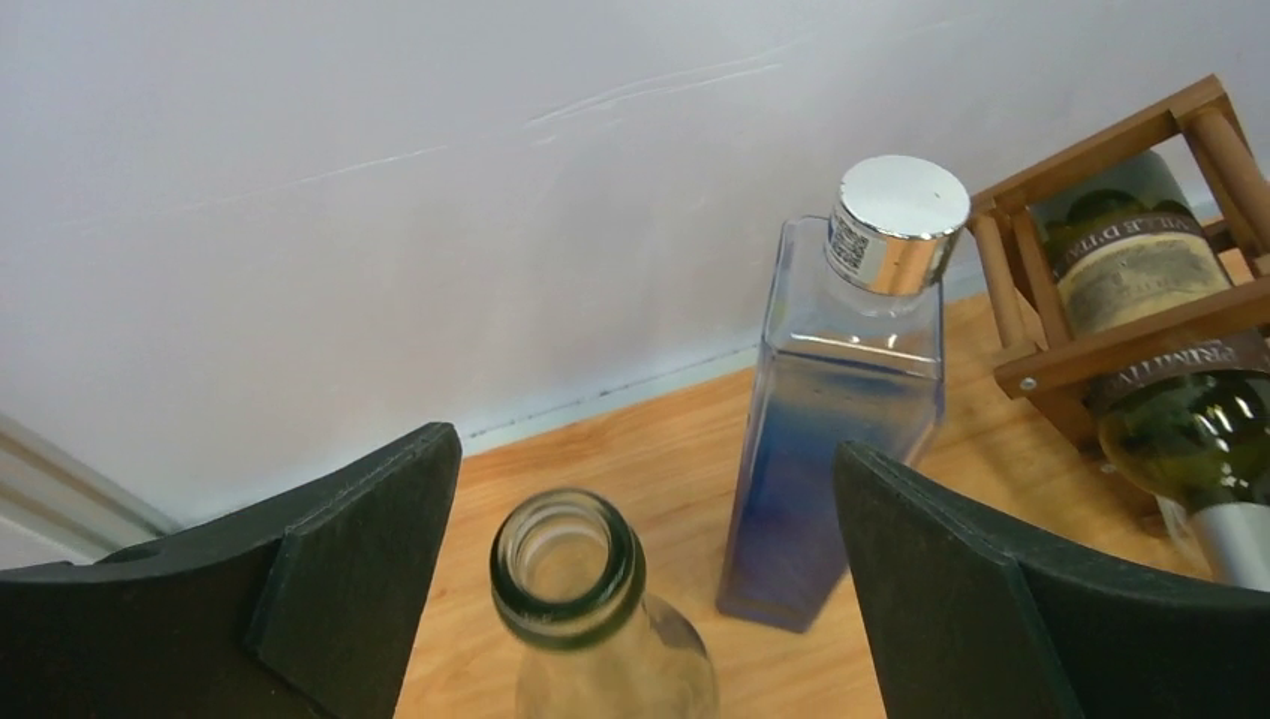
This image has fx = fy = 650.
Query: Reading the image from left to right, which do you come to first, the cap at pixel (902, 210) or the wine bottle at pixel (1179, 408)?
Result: the cap
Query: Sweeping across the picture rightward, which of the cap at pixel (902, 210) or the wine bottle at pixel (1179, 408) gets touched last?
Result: the wine bottle
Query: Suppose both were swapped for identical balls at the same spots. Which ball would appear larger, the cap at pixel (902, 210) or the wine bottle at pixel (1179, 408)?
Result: the cap
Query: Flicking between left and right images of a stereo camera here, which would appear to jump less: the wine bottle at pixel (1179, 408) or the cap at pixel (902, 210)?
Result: the wine bottle
